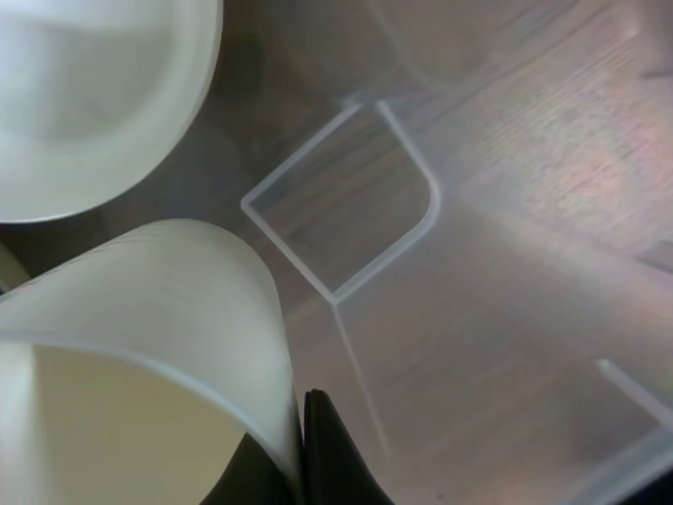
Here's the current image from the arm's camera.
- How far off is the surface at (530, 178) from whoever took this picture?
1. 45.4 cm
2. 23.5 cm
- 2
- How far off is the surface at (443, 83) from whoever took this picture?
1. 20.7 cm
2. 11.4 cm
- 1
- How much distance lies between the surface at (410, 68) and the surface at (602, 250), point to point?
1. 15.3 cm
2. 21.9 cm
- 1
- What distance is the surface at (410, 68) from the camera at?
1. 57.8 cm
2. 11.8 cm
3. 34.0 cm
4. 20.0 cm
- 4
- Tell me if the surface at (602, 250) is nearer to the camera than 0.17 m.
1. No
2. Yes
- 1
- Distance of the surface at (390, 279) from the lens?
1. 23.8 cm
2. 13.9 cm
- 1
